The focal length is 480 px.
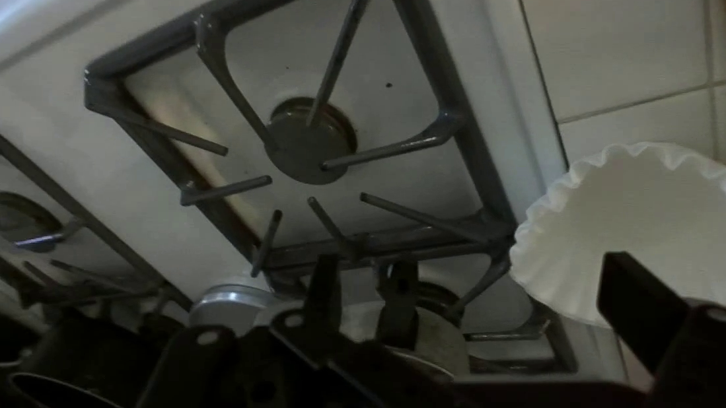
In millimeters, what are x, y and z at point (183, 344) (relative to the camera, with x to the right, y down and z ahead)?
(-39, 31, 106)

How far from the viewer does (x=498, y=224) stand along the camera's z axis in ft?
1.199

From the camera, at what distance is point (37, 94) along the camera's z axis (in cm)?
39.8

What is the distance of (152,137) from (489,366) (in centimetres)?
39.9

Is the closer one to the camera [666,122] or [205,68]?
[666,122]

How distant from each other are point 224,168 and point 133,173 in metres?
0.081

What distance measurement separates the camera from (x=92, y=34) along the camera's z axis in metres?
0.342

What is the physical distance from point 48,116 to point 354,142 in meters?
0.256

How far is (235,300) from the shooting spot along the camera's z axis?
51.2 centimetres

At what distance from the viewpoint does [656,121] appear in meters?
0.281

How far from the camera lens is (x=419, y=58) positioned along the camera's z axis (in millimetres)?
295

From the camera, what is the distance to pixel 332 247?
1.449ft

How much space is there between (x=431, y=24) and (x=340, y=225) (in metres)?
0.216

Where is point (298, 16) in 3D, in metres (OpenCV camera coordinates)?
(-0.042, -0.124, 0.323)

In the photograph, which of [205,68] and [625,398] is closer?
[625,398]

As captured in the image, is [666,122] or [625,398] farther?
[666,122]

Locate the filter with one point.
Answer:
(644, 200)

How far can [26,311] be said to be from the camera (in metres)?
0.714
